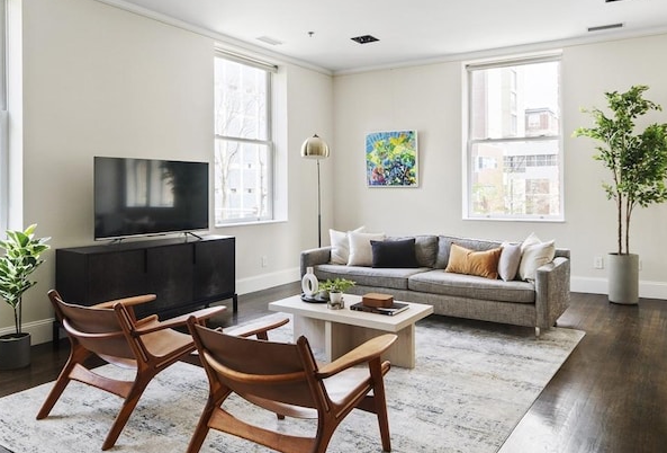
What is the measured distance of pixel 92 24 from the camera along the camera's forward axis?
4695mm

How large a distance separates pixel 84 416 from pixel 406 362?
2.01m

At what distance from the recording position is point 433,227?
7.19 m

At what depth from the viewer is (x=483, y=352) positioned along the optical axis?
404cm

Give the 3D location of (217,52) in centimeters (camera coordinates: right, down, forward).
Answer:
(-133, -199, 614)

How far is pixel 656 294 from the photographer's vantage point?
5872 mm

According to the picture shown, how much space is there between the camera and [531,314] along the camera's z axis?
432cm

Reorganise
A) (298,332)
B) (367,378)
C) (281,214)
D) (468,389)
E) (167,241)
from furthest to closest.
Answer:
1. (281,214)
2. (167,241)
3. (298,332)
4. (468,389)
5. (367,378)

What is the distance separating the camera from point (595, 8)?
16.8ft

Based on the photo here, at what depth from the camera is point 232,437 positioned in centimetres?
265

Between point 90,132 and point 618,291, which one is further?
point 618,291

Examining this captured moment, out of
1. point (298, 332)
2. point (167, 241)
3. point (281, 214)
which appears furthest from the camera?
point (281, 214)

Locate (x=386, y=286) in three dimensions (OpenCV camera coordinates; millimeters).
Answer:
(505, 574, 5089)

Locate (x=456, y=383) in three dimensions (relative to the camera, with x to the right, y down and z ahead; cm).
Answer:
(78, 100, 339)

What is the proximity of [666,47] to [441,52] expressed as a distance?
8.13 feet

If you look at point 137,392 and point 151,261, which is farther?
point 151,261

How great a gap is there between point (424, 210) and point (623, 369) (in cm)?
390

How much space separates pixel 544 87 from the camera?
655 centimetres

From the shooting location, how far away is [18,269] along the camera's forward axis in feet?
12.3

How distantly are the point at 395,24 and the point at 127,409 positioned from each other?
4.60 metres

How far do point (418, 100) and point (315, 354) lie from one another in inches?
173

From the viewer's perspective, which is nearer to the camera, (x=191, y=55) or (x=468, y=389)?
(x=468, y=389)

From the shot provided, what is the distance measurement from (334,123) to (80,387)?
216 inches
